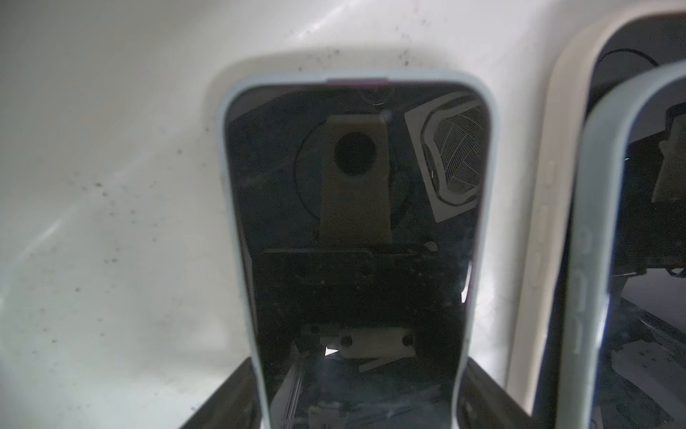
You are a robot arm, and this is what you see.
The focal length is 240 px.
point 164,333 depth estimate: 86 mm.
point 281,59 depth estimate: 62 mm.
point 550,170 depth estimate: 70 mm.
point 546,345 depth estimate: 81 mm.
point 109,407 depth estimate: 94 mm.
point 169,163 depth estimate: 69 mm.
